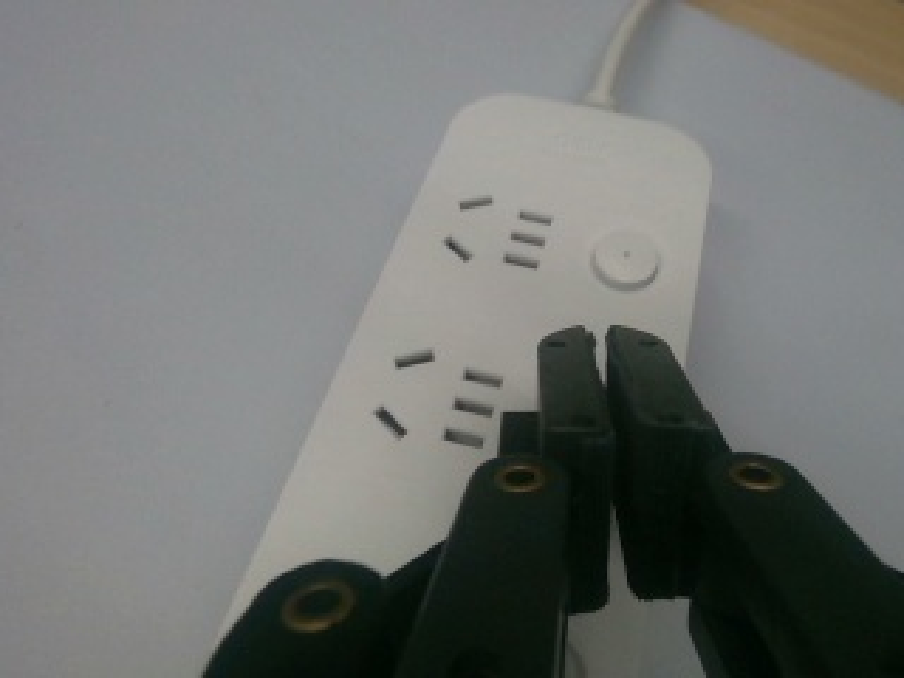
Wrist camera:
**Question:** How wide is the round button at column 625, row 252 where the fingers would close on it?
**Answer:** ~0.014 metres.

